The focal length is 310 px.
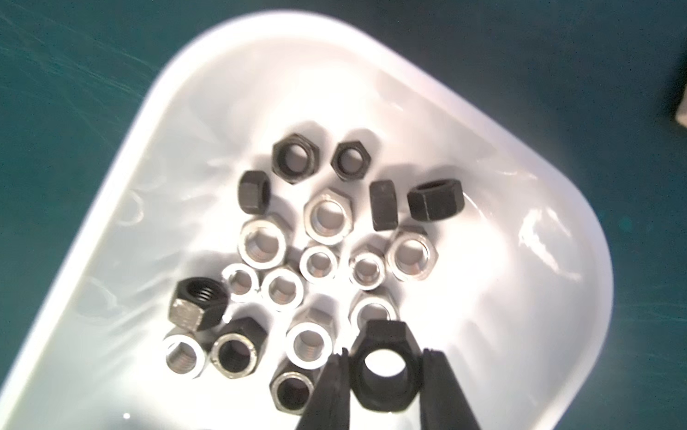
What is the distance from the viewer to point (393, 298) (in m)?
0.164

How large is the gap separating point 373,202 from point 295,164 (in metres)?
0.043

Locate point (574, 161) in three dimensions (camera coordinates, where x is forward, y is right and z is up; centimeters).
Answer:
(15.1, 12.1, 2.6)

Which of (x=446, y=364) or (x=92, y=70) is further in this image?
(x=92, y=70)

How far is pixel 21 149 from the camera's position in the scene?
170mm

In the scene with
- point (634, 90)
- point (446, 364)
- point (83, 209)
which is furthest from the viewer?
point (83, 209)

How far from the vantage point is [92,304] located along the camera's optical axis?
126 mm

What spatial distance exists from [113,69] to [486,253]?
20.7 centimetres

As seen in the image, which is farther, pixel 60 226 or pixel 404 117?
pixel 60 226

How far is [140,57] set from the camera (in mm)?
160

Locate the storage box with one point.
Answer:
[553, 273]

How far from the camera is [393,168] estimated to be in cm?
15.6

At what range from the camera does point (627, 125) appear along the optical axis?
147 millimetres

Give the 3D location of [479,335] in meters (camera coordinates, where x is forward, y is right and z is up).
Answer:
(0.161, 0.073, -0.059)

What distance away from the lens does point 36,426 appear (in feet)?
0.445

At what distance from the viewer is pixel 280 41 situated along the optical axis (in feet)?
0.330

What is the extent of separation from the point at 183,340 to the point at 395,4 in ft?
0.609

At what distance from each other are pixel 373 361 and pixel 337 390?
18 mm
